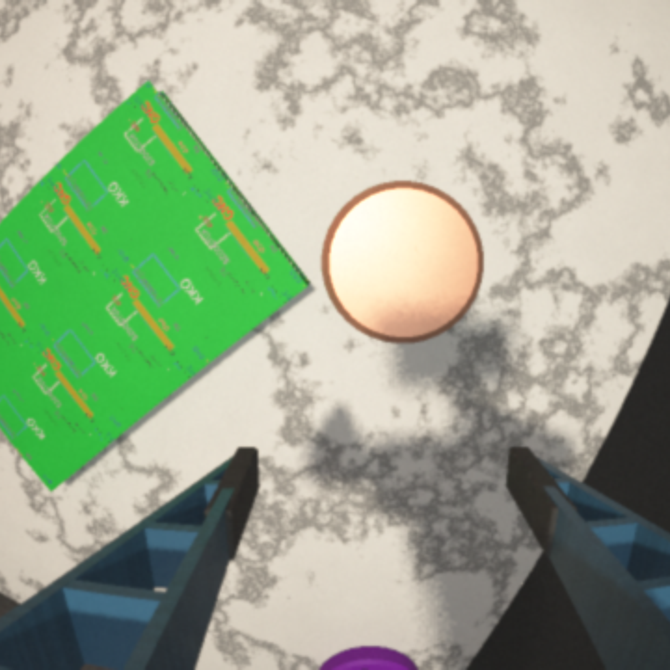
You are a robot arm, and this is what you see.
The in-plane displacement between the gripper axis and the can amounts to one centimetre right and six centimetres up.
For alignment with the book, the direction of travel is left.
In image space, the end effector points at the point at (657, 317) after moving up.
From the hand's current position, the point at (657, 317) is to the right.
